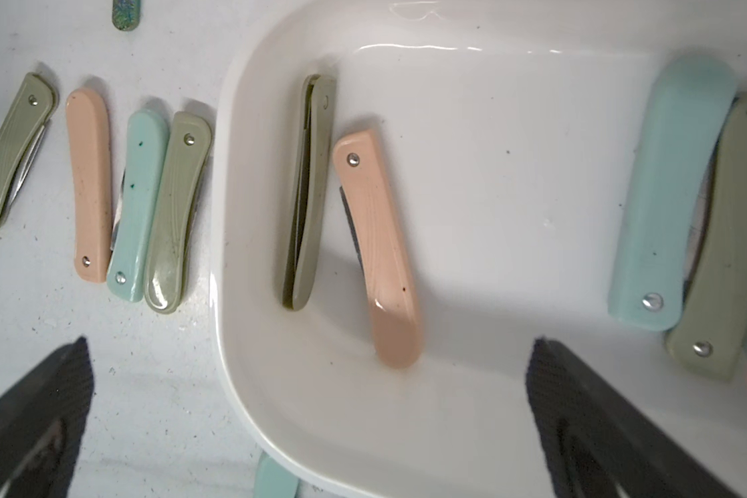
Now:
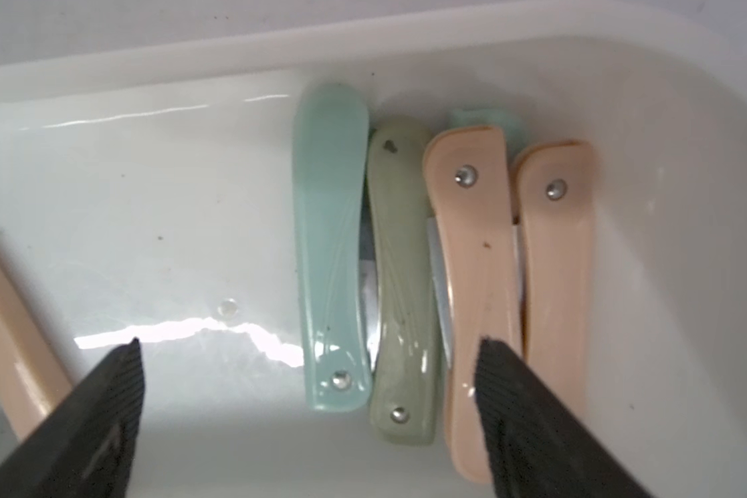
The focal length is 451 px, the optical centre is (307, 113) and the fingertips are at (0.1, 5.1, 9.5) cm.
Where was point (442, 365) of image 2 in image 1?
out of view
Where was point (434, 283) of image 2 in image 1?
out of view
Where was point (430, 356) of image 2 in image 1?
out of view
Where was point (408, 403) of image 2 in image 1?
[714, 339]
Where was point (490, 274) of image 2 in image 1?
out of view
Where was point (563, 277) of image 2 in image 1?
out of view
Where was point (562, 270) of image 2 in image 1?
out of view
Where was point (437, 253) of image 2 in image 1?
out of view
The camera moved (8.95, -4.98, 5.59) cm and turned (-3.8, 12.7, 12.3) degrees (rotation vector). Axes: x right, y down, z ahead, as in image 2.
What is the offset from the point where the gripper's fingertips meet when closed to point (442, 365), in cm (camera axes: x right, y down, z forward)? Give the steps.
Match in image 1: out of view, so can't triangulate
Estimated depth ≈ 13.9 cm
Right of the camera ≈ 4.2 cm
Down from the camera ≈ 7.3 cm
From the fingertips = (right, down, depth) - fingertips = (4.2, 7.3, 13.9) - (0.1, 5.1, 9.5) = (4.1, 2.2, 4.4) cm
Would closing now pinch that exact spot? no
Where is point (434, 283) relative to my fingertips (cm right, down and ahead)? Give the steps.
Match in image 1: out of view, so can't triangulate
Estimated depth ≈ 13.3 cm
Right of the camera ≈ 3.8 cm
Down from the camera ≈ 4.7 cm
From the fingertips = (right, down, depth) - fingertips = (3.8, 4.7, 13.3) - (0.1, 5.1, 9.5) = (3.7, -0.4, 3.8) cm
Would closing now pinch that exact spot? no
